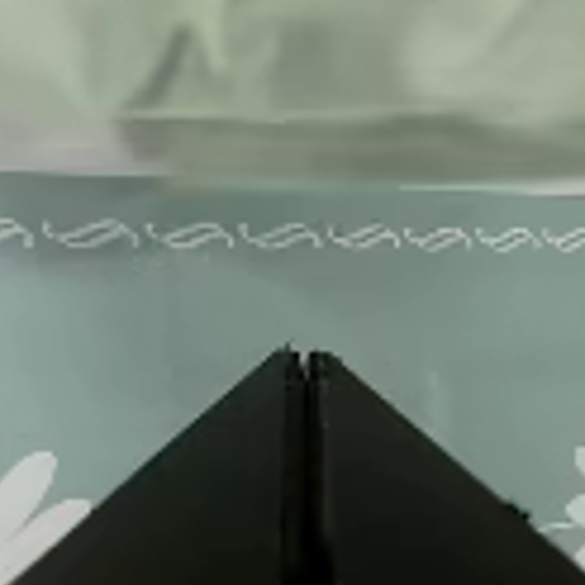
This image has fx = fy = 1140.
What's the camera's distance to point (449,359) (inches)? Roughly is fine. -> Looks like 17 in.
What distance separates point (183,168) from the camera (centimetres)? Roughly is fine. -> It's about 37 cm away.
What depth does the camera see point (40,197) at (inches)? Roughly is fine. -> I'd say 14 in.
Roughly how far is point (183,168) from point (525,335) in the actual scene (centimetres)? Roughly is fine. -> The distance is about 16 cm.
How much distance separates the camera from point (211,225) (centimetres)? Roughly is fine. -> Around 38 cm.
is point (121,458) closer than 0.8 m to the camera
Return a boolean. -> true
